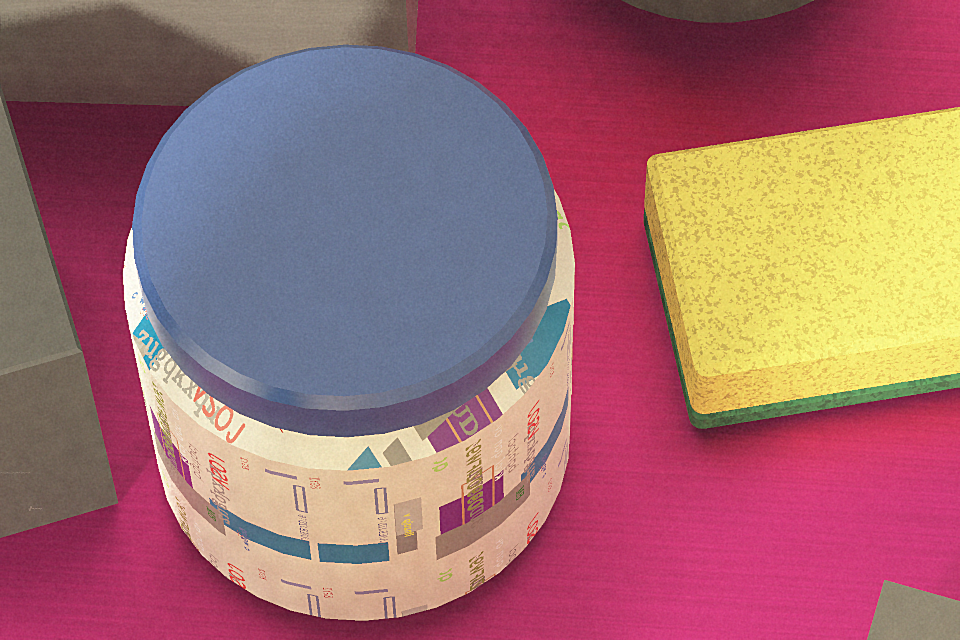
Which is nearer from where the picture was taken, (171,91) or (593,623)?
(593,623)

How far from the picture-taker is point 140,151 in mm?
774

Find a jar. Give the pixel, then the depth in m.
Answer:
(353, 330), 0.641 m

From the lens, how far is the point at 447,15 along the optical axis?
79.2 centimetres

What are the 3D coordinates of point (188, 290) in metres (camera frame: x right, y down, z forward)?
(-0.056, -0.006, 0.645)

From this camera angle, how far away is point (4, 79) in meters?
0.77

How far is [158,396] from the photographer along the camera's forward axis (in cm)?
66.5

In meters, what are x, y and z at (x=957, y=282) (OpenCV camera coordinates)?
(0.102, -0.008, 0.724)

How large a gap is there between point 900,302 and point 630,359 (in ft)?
0.21

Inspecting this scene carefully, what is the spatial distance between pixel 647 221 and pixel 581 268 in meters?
0.02

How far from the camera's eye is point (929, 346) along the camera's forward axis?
2.368 ft

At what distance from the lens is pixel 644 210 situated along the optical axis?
759 mm

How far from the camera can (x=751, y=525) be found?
72.7cm

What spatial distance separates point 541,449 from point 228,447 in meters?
0.07

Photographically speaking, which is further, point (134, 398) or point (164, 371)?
point (134, 398)

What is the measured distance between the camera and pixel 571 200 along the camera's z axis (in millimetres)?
767

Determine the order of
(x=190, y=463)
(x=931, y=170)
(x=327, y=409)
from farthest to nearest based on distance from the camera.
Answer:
(x=931, y=170)
(x=190, y=463)
(x=327, y=409)

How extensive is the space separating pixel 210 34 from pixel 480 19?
0.233ft
